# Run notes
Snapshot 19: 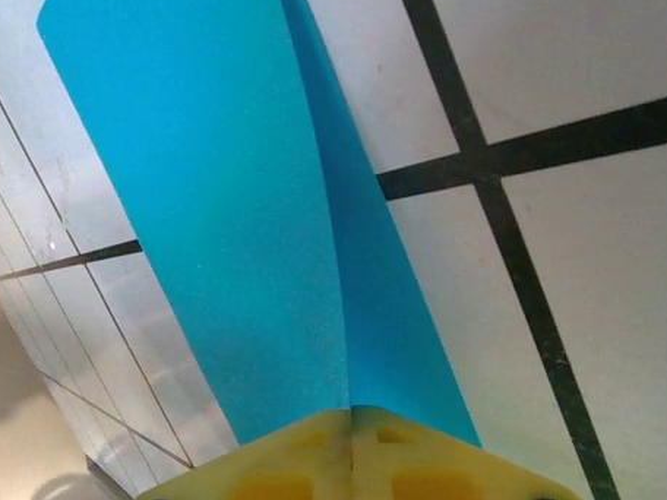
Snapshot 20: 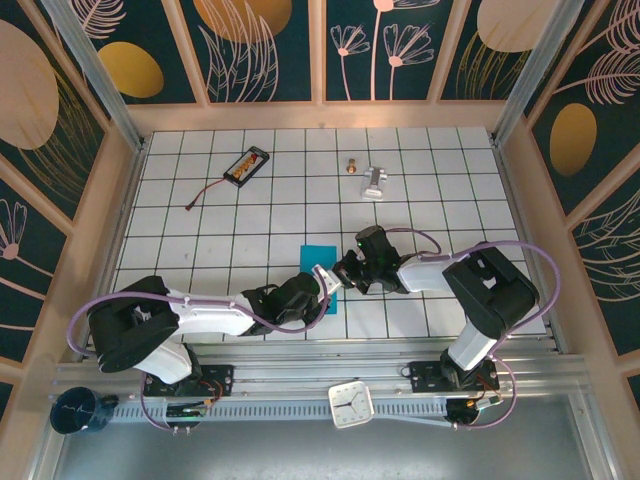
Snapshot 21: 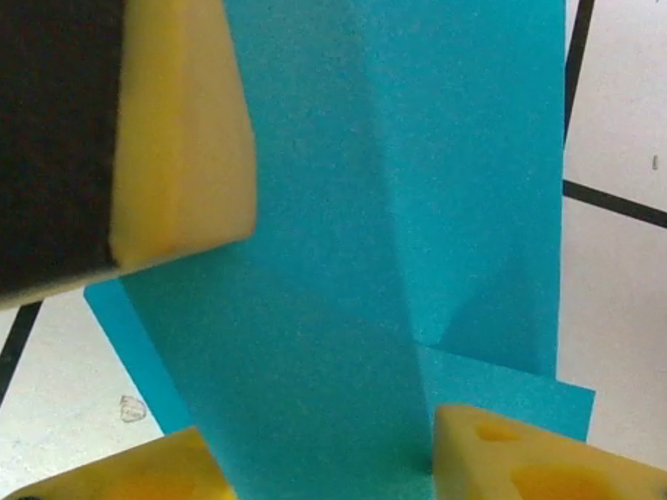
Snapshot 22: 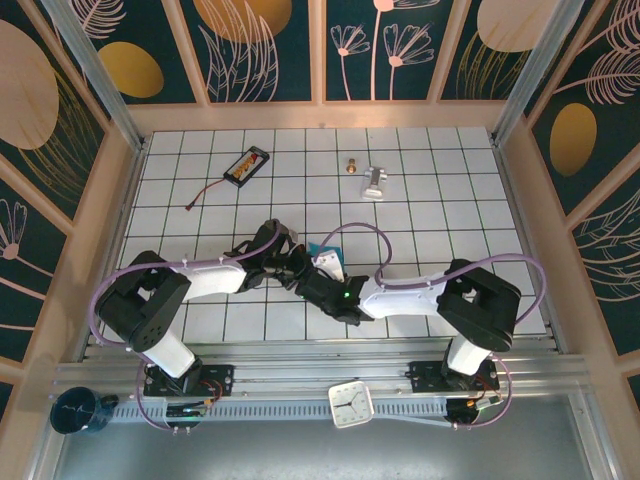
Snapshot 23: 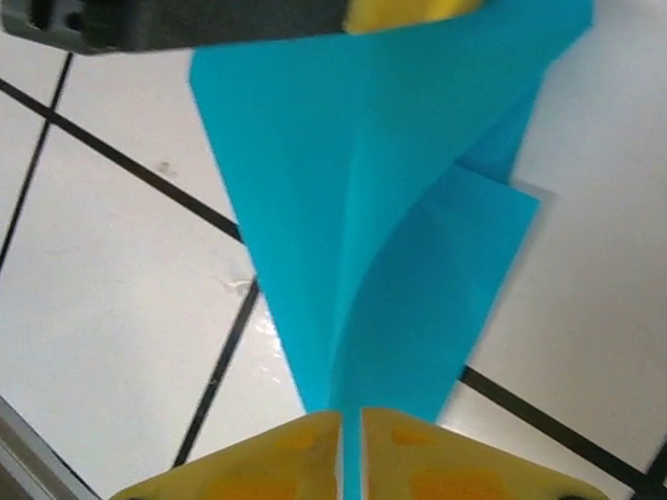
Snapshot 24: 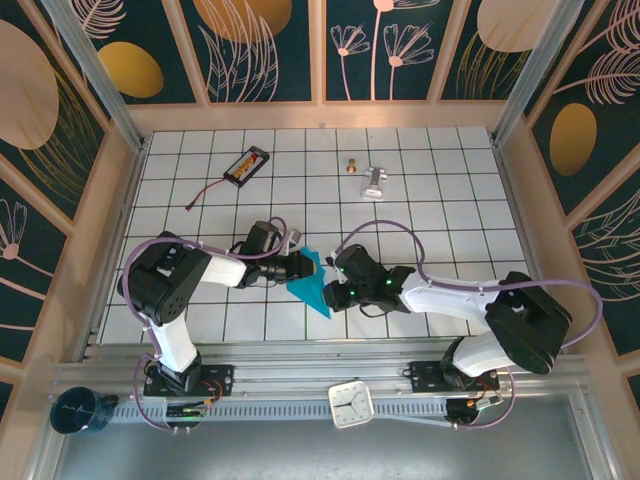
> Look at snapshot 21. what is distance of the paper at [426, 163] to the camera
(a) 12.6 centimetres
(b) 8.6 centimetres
(a)
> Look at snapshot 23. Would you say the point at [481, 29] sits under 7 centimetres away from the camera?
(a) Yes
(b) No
(b)
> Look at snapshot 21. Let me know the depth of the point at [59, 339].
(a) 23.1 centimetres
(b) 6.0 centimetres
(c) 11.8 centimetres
(c)
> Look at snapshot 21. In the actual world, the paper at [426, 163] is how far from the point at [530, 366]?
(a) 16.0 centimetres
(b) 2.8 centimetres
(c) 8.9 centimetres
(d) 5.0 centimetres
(d)
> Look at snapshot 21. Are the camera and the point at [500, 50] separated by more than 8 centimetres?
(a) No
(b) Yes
(b)
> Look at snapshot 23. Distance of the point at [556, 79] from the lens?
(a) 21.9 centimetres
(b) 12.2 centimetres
(b)
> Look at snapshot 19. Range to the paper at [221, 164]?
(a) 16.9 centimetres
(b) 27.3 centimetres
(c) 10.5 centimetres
(c)
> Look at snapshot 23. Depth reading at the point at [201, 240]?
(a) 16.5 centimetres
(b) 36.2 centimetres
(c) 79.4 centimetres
(a)
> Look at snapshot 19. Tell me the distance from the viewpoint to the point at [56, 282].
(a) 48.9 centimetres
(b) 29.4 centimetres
(b)
